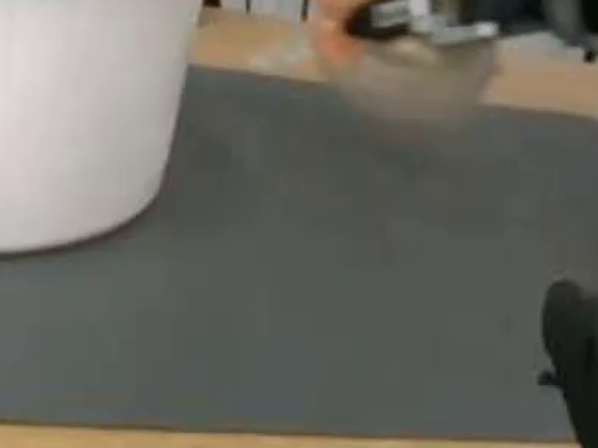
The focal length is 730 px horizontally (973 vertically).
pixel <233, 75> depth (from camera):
59 centimetres
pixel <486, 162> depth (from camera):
52 centimetres
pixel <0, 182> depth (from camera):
27 centimetres
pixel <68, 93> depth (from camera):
27 centimetres
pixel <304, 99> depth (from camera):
57 centimetres
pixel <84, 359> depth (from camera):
25 centimetres
